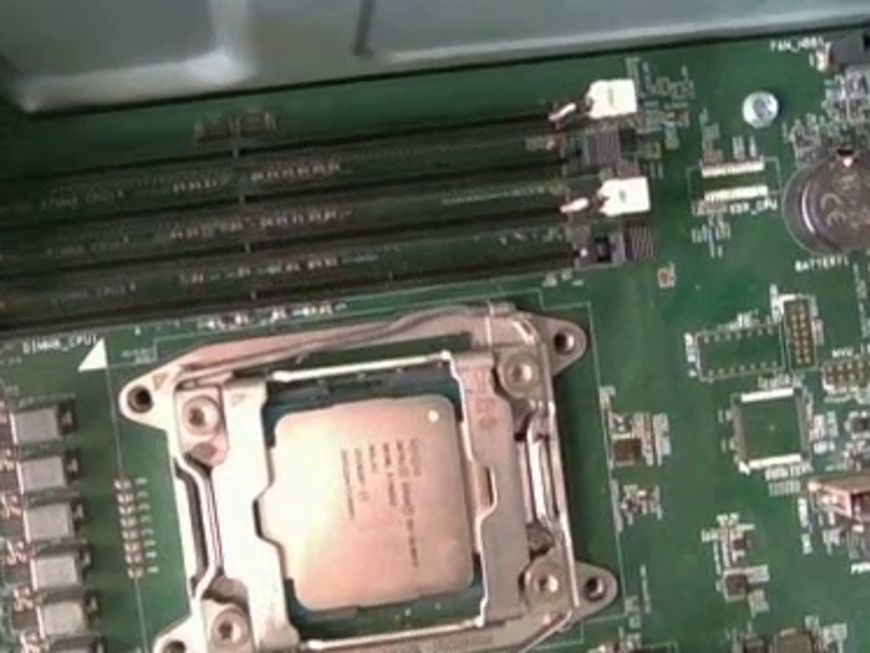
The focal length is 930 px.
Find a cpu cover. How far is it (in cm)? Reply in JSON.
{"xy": [227, 528], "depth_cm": 19.6}
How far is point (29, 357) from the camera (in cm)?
20.0
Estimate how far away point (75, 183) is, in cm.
19.7
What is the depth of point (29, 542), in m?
0.197
